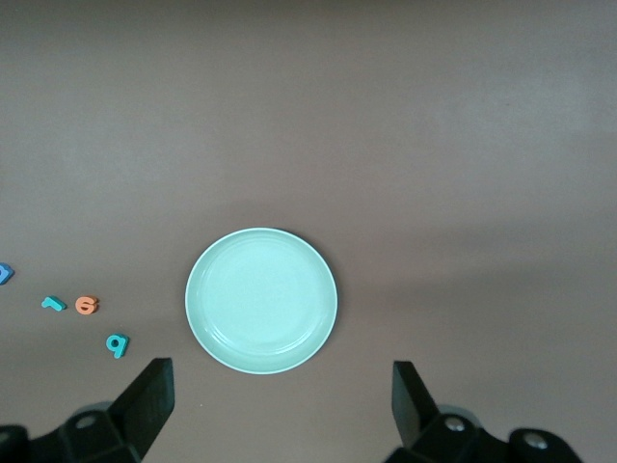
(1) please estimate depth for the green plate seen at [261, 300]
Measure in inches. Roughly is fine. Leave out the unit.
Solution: 20
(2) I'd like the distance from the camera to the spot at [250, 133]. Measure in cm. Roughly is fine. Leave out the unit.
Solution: 48
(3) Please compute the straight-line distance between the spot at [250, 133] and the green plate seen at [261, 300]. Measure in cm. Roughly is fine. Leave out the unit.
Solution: 22
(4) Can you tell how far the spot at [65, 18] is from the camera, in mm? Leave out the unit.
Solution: 461
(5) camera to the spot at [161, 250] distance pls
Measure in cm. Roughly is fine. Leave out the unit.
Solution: 50
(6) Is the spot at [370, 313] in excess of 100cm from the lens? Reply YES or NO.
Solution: NO.
